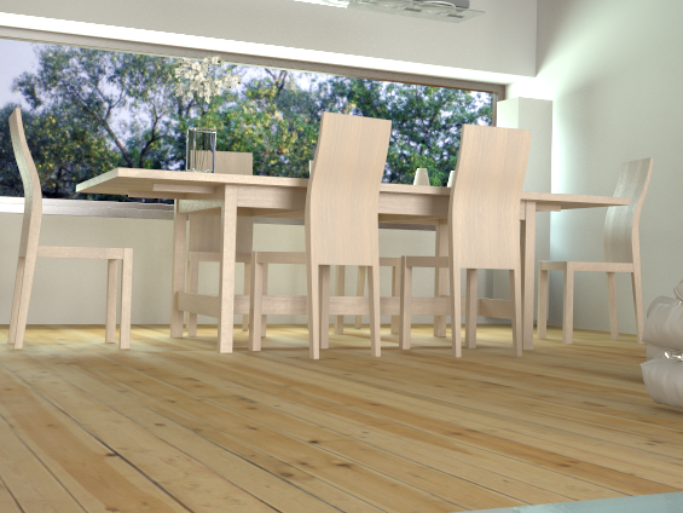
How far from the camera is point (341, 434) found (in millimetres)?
2465

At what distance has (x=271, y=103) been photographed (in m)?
7.33

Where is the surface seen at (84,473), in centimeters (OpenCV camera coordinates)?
(-46, 39, 197)

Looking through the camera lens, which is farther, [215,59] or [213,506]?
[215,59]

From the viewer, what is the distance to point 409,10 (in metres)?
5.58

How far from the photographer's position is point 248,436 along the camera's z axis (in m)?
2.42

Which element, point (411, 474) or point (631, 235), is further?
point (631, 235)

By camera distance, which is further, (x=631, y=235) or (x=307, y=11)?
(x=307, y=11)

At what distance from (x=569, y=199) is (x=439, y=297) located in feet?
3.82

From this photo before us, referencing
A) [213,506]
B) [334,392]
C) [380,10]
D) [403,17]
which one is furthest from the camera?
[403,17]

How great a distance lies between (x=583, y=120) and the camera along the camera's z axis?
7188 millimetres

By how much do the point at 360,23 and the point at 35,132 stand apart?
87.2 inches

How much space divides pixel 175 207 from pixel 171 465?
3.51 meters

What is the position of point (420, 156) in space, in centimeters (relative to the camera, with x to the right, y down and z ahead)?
(58, -73, 781)

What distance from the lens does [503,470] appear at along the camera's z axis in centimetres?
208

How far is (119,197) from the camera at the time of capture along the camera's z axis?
6904 millimetres

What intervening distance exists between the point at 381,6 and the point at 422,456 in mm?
3735

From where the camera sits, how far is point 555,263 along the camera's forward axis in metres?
5.81

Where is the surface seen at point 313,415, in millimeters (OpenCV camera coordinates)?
(-71, 408, 2770)

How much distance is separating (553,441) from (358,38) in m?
5.06

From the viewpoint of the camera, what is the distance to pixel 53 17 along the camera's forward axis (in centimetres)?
631

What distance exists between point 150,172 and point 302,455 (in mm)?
2407

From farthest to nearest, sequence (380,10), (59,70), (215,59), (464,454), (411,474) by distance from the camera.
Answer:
1. (59,70)
2. (380,10)
3. (215,59)
4. (464,454)
5. (411,474)
